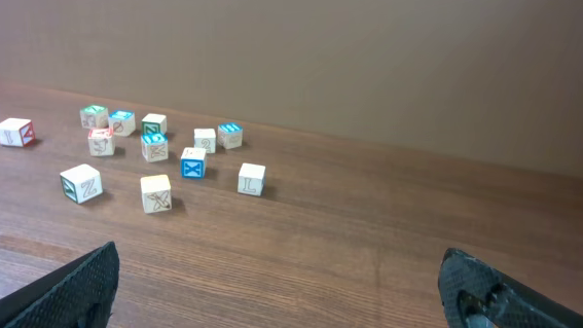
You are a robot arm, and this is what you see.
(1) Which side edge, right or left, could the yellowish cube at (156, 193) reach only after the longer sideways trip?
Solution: right
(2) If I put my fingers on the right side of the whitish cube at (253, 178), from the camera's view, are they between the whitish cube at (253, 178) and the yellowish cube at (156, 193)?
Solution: no
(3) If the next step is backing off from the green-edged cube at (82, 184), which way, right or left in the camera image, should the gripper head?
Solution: right
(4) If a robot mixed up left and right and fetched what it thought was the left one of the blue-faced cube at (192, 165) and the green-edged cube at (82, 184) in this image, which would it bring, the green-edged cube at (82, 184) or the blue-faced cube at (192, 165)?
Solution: the blue-faced cube
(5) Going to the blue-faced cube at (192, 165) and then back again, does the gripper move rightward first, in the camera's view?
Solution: no
